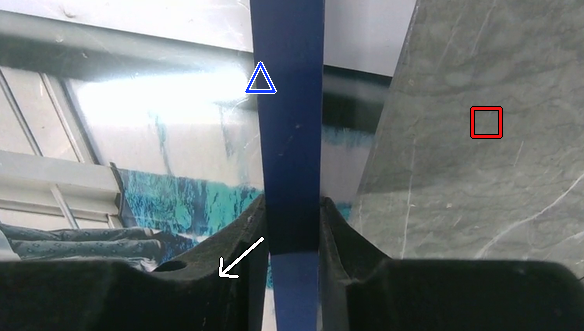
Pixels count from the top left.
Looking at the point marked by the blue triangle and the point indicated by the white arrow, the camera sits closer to the point indicated by the white arrow.
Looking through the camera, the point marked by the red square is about 134 mm away.
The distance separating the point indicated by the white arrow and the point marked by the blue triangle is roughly 59 mm.
